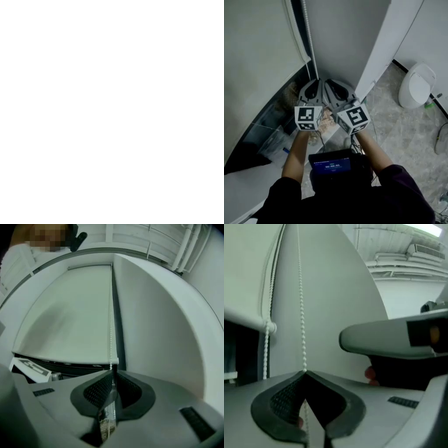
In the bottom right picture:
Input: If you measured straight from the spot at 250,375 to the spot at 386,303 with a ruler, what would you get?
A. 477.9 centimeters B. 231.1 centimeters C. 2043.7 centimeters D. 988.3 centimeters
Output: B. 231.1 centimeters
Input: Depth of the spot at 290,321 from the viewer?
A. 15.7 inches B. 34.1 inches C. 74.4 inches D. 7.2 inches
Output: D. 7.2 inches
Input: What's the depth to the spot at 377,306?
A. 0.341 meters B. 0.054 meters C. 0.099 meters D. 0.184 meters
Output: D. 0.184 meters
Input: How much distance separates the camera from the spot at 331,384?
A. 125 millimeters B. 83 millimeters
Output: B. 83 millimeters
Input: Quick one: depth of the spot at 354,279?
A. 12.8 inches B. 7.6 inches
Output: B. 7.6 inches
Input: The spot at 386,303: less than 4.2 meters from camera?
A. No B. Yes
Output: B. Yes
